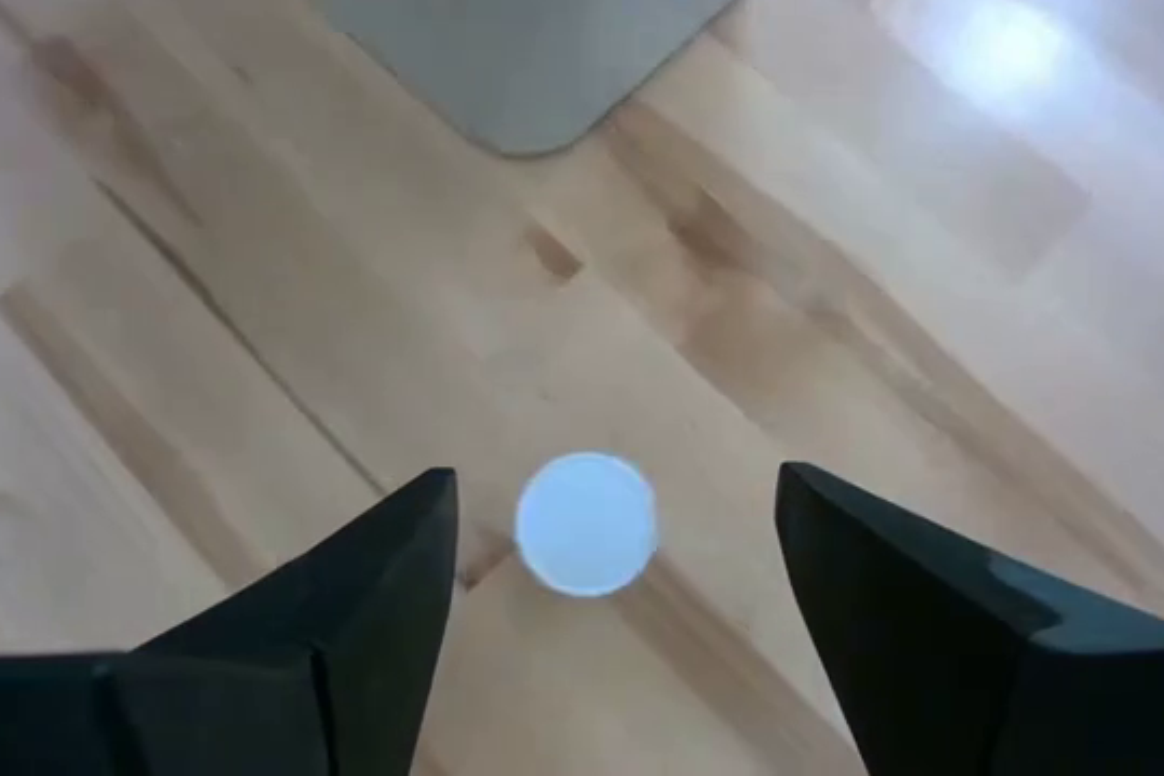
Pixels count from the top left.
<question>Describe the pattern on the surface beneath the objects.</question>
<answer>It has diagonal strips of light wood with darker brown grain and patches.</answer>
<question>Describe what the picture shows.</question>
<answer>Two dark gripper fingers are spread on either side of a round, pale bluish-white object on a wooden surface, with part of a flat grey object with a rounded corner at the top.</answer>
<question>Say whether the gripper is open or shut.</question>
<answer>The gripper is open, with a wide gap between its two fingers.</answer>
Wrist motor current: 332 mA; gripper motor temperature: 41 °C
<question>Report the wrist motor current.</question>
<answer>332 mA</answer>
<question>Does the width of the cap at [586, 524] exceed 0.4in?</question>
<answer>Yes.</answer>
